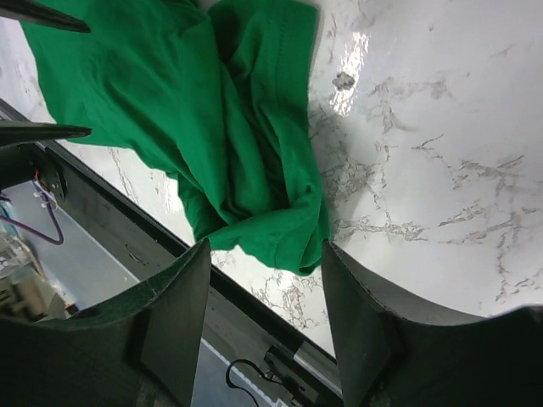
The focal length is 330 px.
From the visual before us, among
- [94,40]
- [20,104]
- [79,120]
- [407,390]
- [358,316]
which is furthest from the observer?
[20,104]

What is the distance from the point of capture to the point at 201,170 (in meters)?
0.212

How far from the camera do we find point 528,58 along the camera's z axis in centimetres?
13.5

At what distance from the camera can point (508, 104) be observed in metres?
0.145

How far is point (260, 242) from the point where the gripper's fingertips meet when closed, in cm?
6.7

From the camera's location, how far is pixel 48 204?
61.8cm

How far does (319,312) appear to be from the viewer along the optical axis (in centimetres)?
28.6

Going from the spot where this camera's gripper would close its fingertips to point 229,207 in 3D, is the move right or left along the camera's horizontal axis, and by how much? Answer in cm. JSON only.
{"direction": "left", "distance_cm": 2.4}

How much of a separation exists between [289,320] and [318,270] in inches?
3.19

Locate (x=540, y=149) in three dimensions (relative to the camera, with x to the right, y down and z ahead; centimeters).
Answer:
(12.0, -2.4, 14.5)

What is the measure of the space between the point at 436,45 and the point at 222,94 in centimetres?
11.4

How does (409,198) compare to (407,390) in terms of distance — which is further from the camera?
(409,198)

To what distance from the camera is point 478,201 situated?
0.558 ft

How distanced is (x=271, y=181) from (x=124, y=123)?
12.9 cm

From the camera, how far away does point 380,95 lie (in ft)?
0.582

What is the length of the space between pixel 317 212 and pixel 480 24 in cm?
11.9

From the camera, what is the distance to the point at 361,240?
0.226 metres

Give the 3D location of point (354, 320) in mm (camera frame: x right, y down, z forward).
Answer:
(24, 33, 92)

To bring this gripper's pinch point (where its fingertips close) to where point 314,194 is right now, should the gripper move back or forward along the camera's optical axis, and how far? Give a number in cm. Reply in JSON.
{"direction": "forward", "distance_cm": 4.4}

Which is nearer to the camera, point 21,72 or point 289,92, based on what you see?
point 289,92

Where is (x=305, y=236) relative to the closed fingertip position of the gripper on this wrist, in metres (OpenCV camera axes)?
(0.024, 0.000, 0.060)

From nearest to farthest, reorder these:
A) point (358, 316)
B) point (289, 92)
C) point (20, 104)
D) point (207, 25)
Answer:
1. point (358, 316)
2. point (207, 25)
3. point (289, 92)
4. point (20, 104)

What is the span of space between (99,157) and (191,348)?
37.6 cm

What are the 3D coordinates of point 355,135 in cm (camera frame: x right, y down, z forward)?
(5.0, -4.1, 19.6)

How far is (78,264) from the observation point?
26.86 inches

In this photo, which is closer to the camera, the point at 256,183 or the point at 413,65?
the point at 413,65

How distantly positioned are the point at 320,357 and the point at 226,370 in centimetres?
19.0
